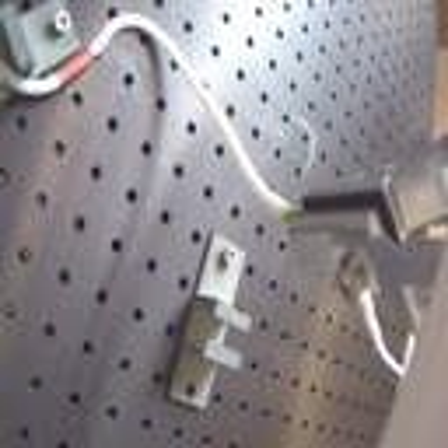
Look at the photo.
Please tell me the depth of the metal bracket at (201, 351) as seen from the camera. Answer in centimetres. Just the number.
21.9
